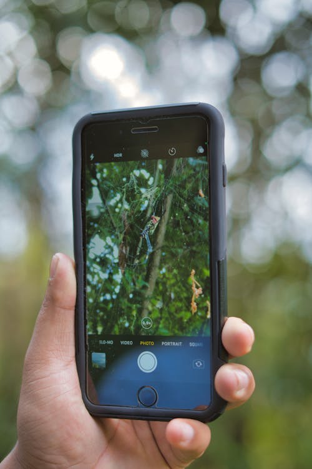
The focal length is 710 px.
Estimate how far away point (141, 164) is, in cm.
36.7
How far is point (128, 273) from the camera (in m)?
0.365
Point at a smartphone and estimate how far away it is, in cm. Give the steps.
Location: (150, 261)
Edge pixels: (150, 108), (150, 418)
Span in the image = 418 - 108 = 310 px
Real span ~ 15.9 cm
Distance = focal length * real span / span in the image = 710 * 15.9 / 310 = 36.4 cm
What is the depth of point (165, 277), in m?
0.360
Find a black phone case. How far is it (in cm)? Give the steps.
Location: (214, 255)
Edge pixels: (155, 418), (167, 105)
Span in the image = sqrt((167 - 155)**2 + (418 - 105)**2) = 313 px
Real span ~ 15.6 cm
Distance = focal length * real span / span in the image = 710 * 15.6 / 313 = 35.4 cm
